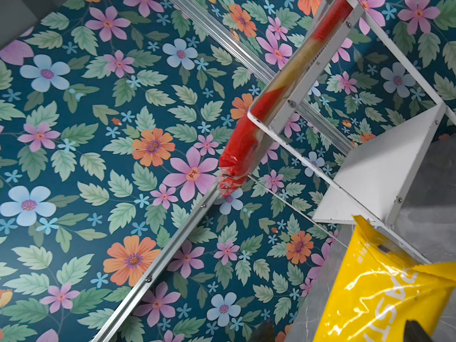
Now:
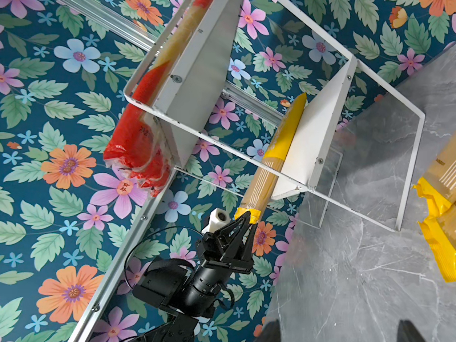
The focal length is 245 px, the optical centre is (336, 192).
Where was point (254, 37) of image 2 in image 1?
[335, 61]
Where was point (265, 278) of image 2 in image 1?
[296, 287]
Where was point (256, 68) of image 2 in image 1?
[328, 88]
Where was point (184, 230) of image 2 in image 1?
[234, 224]
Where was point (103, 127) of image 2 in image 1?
[186, 118]
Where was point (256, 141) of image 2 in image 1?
[311, 154]
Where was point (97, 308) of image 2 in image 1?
[150, 280]
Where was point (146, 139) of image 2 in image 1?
[253, 153]
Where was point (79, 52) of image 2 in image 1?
[181, 50]
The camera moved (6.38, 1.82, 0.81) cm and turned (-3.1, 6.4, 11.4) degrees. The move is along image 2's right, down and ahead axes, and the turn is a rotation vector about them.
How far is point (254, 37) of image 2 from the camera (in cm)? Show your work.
In image 1: (335, 61)
Lens distortion: small, but non-square pixels can throw off triangulation
Depth ~ 60.8 cm
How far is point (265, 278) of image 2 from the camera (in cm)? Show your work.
In image 1: (296, 287)
Lens distortion: small, but non-square pixels can throw off triangulation
Depth ~ 79.7 cm
